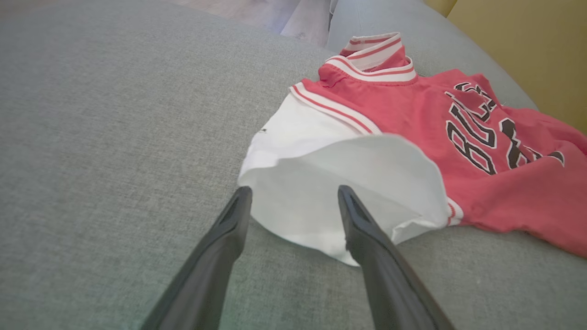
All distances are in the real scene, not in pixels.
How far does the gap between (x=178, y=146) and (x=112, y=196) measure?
0.043m

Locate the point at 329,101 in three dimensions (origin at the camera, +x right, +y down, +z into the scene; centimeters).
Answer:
(3.0, -6.2, 18.8)

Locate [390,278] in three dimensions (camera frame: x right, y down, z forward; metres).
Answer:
(0.028, 0.030, 0.065)

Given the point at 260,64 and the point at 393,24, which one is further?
the point at 393,24

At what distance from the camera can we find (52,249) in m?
0.092

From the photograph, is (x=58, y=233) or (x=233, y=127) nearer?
(x=58, y=233)

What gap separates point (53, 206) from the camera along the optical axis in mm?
101

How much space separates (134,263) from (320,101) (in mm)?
163

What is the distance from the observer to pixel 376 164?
0.107 meters

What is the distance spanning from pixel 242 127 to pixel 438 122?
174mm

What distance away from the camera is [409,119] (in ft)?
0.643

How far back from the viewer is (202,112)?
0.158 m

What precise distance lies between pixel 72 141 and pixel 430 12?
134.7 centimetres

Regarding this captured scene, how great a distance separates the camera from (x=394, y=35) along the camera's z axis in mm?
248

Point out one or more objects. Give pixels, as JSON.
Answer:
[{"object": "white sleeve", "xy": [321, 183]}]

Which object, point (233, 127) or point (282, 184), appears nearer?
point (282, 184)

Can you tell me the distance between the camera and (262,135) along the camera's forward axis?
15.2 centimetres

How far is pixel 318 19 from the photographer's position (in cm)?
164.5
